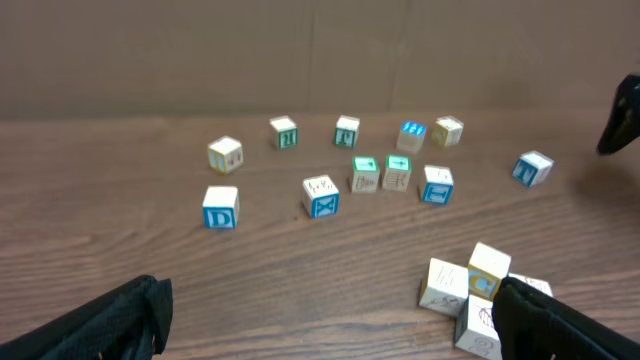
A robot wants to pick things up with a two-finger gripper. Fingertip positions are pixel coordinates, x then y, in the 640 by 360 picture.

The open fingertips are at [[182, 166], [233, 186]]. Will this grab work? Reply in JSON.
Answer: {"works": false, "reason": "misses"}

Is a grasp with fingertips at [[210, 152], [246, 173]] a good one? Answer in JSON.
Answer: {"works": true}

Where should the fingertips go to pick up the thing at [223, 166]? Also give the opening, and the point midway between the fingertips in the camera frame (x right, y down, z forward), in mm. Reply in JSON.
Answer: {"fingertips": [[202, 153], [251, 171]], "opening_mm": 76, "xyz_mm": [-119, -24, 406]}

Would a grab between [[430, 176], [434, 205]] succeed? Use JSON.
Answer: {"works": true}

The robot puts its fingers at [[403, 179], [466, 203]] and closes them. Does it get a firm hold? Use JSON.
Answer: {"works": false, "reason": "blocked"}

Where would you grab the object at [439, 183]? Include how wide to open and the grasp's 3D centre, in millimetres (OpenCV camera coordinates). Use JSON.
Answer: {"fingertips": [[415, 175], [457, 206]], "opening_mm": 66, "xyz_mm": [136, 11, 386]}

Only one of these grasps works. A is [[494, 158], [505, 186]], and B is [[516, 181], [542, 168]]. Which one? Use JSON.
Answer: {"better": "B", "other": "misses"}

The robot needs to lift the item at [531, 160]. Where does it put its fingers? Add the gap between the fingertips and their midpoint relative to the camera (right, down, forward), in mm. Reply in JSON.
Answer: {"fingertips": [[507, 165], [553, 183]], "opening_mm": 58, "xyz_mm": [276, -9, 427]}

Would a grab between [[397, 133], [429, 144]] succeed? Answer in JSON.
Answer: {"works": true}

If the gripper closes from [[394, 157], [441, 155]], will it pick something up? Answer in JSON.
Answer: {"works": false, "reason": "misses"}

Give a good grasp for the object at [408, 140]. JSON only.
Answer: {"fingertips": [[393, 136], [428, 148]]}

